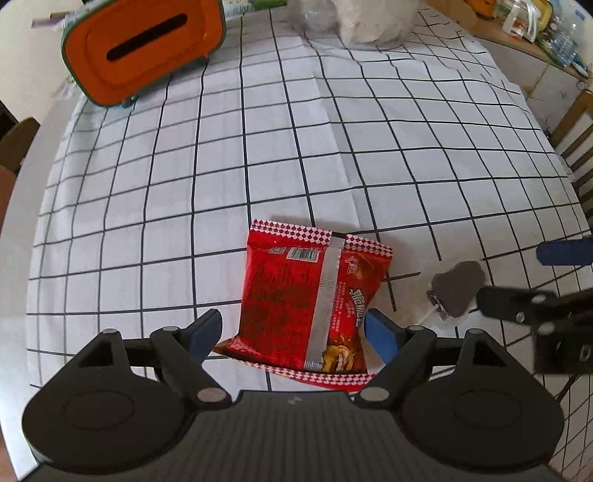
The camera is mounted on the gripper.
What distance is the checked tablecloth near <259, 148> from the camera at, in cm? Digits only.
23.9

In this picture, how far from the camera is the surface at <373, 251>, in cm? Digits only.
18.9

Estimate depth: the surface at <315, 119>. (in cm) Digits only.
25.0

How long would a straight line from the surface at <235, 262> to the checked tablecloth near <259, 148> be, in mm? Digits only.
107

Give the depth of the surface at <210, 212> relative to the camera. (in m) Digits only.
0.218

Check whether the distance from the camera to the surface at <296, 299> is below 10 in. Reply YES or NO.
YES.

